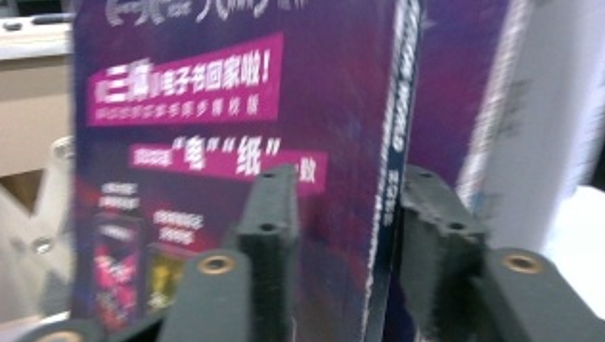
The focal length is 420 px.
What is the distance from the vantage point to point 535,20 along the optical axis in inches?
4.22

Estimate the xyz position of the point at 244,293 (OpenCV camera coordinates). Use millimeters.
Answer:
(-9, 18, 62)

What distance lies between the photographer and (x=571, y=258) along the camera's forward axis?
1.165 feet

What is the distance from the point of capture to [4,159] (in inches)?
50.42

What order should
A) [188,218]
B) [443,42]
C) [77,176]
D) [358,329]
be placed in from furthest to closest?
[77,176]
[188,218]
[443,42]
[358,329]

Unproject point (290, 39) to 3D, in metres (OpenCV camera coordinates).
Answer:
(-0.003, -0.033, 0.104)

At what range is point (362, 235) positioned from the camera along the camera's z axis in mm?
94

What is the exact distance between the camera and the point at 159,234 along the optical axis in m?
0.17

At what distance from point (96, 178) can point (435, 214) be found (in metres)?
0.16

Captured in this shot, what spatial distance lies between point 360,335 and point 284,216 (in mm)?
38

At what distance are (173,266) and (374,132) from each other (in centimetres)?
10.9

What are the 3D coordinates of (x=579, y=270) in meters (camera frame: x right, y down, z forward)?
(0.232, 0.083, 0.342)

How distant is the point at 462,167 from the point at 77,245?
0.589 feet

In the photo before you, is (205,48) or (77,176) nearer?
(205,48)

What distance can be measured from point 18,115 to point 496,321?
1.49 metres

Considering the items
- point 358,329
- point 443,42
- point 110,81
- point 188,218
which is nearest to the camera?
point 358,329

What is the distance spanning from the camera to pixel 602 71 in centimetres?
10.0

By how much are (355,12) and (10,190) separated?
185.2 cm

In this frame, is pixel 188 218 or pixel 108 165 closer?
pixel 188 218

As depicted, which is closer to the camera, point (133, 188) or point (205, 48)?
point (205, 48)

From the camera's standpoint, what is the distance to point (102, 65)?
0.579ft

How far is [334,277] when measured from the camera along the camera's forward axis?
100 mm

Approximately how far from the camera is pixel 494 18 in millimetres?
112
